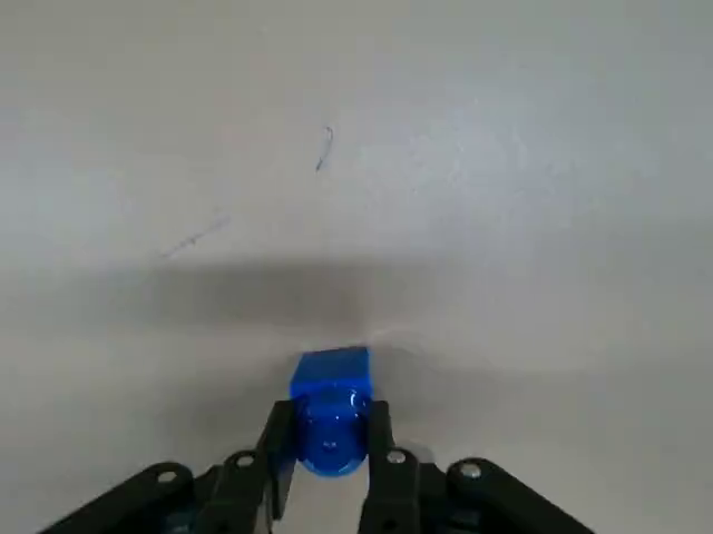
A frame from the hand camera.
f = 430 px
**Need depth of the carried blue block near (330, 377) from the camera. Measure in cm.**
about 16.0 cm

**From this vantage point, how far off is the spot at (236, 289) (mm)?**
about 191 mm

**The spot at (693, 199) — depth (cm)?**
about 17.9 cm

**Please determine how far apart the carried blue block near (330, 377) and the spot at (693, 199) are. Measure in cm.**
about 16.7 cm

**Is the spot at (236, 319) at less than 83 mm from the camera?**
nope

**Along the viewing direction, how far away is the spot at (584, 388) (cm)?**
about 19.0 cm

